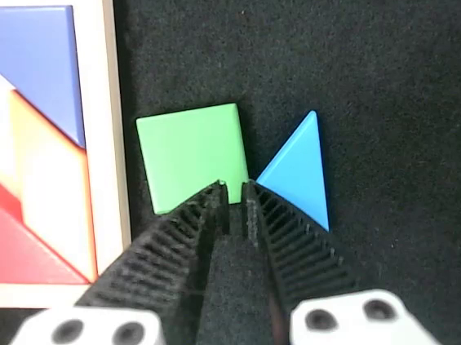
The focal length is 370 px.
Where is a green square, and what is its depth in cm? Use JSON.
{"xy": [192, 149], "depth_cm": 13.5}
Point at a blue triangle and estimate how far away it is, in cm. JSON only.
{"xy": [292, 175], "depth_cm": 13.5}
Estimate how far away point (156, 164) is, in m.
0.136
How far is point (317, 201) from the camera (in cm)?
13.7
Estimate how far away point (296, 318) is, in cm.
7.5
